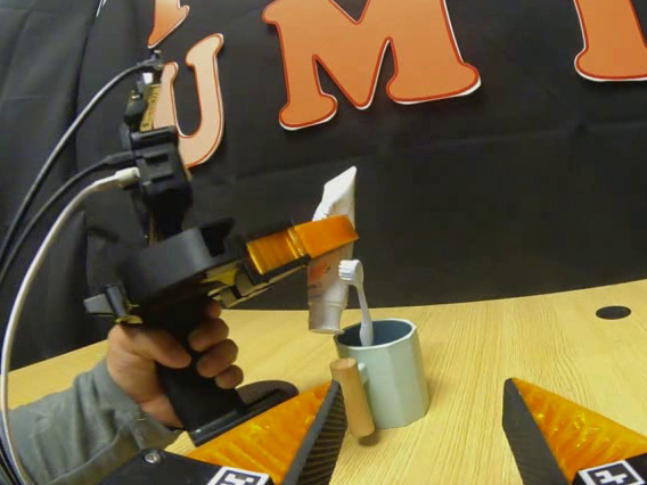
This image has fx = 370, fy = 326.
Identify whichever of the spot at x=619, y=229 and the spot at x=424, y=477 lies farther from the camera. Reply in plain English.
Comparing the spot at x=424, y=477 and the spot at x=619, y=229, the more distant object is the spot at x=619, y=229.
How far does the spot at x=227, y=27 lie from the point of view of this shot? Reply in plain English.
The estimated depth of the spot at x=227, y=27 from the camera is 64.5cm.
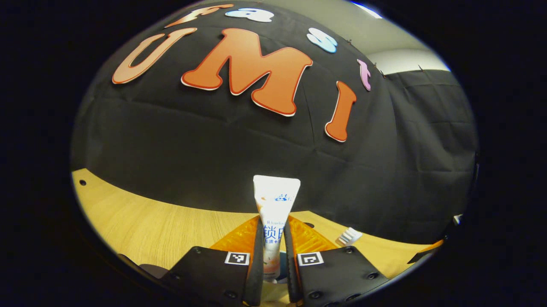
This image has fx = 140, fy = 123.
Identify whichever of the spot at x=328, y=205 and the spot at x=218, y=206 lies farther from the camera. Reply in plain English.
Comparing the spot at x=218, y=206 and the spot at x=328, y=205, the more distant object is the spot at x=328, y=205.
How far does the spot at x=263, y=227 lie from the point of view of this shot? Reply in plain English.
The estimated depth of the spot at x=263, y=227 from the camera is 10.4cm.
